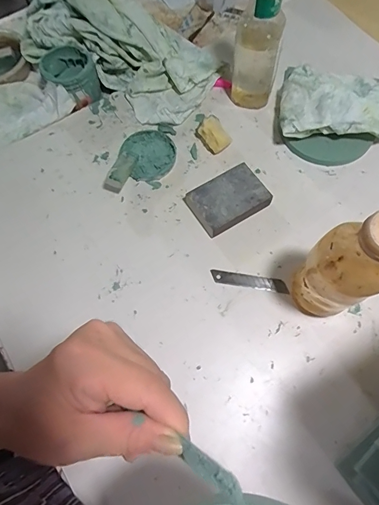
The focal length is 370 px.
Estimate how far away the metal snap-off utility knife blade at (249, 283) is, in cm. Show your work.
Opposite edges: (211, 275), (287, 287)
True span ≈ 10.0 cm
Apparent span = √((287 − 211)² + (287 − 275)²) = 77 px
Depth = focal length × true span / apparent span = 370 × 10.0 / 77 = 48.1 cm
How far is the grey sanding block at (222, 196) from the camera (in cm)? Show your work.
Opposite edges: (196, 218), (260, 181)
True span ≈ 10.3 cm
Apparent span = √((260 − 196)² + (218 − 181)²) = 74 px
Depth = focal length × true span / apparent span = 370 × 10.3 / 74 = 51.5 cm
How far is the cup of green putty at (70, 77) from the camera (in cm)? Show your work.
Opposite edges: (46, 53), (100, 98)
True span ≈ 11.0 cm
Apparent span = √((100 − 46)² + (98 − 53)²) = 70 px
Depth = focal length × true span / apparent span = 370 × 11.0 / 70 = 58.1 cm
